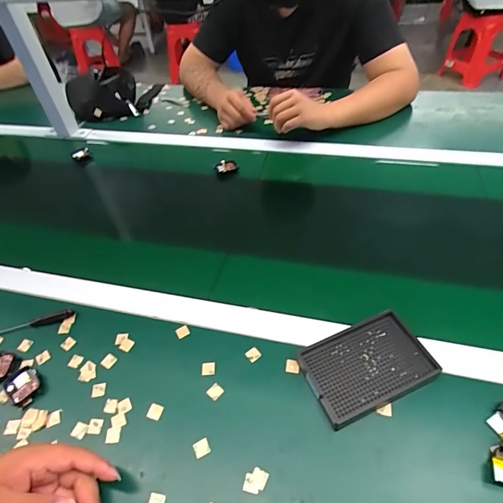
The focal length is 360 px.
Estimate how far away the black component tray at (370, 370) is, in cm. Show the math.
Endpoints: (314, 395), (420, 341)
Actual size ≈ 13.9 cm
Size in pixels = √((420 − 314)² + (395 − 341)²) = 119 px
Distance from the camera = focal length × actual size ÷ size in pixels = 360 × 13.9 ÷ 119 = 42.1 cm
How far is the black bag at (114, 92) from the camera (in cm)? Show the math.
Endpoints: (67, 98), (164, 85)
Actual size ≈ 27.1 cm
Size in pixels = √((164 − 67)² + (98 − 85)²) = 98 px
Distance from the camera = focal length × actual size ÷ size in pixels = 360 × 27.1 ÷ 98 = 99.6 cm
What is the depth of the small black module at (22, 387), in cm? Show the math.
Endpoints: (8, 398), (39, 374)
Actual size ≈ 4.9 cm
Size in pixels = √((39 − 8)² + (398 − 374)²) = 39 px
Distance from the camera = focal length × actual size ÷ size in pixels = 360 × 4.9 ÷ 39 = 45.2 cm
